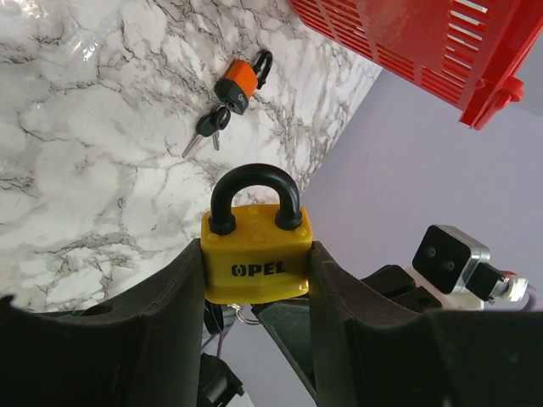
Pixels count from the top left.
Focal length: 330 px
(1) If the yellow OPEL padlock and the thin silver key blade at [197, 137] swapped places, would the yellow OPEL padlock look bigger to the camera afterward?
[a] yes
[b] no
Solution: [b]
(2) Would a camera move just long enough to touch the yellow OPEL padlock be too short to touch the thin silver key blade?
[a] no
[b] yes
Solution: [b]
